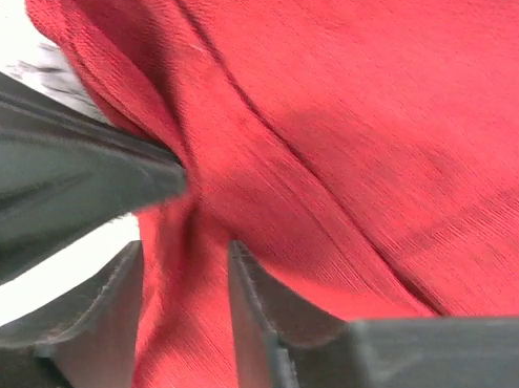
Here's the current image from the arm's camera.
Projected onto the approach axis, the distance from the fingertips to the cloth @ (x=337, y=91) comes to 0.9 in.
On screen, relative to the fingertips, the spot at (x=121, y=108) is higher.
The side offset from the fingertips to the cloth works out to 1.9 in right.
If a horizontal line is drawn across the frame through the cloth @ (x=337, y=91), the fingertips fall below it.
